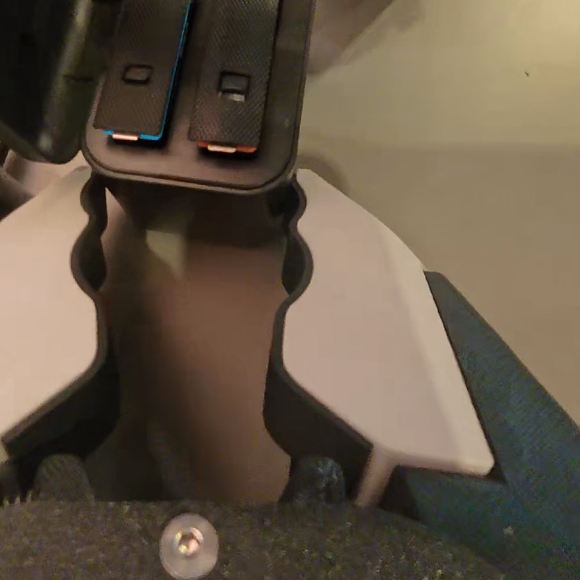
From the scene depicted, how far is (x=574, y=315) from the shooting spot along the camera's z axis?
0.505ft

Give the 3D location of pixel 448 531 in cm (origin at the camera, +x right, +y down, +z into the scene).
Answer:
(1.6, 2.6, 6.4)

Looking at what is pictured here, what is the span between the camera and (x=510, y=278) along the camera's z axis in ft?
0.504

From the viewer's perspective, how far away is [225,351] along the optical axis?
0.466 ft

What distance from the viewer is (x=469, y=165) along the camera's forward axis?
0.519ft

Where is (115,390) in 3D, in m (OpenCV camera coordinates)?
(-0.029, 0.016, 0.079)

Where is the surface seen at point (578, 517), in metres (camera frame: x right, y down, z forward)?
(0.031, 0.024, 0.068)

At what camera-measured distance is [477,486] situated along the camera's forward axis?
2.71 inches

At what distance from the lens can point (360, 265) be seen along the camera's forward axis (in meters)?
0.098

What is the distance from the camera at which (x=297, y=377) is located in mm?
76

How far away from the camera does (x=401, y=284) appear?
0.095 metres

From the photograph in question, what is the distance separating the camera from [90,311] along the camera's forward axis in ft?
0.256
